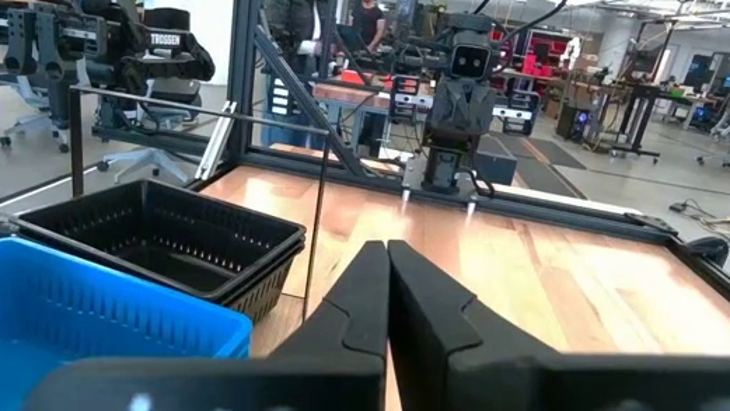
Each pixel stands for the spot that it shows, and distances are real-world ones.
Query: Point [729, 89] and point [426, 324]: distance?
Result: Estimated: 590.2 cm.
Query: What's the z-distance of point [426, 324] from the camera?
Result: That's 7.1 cm.
Query: How far is point [45, 258] from me, looking through this camera?
Result: Roughly 23.9 cm.
Query: Could you estimate how far point [230, 264] is from the camera?
Result: Maybe 35.6 cm.
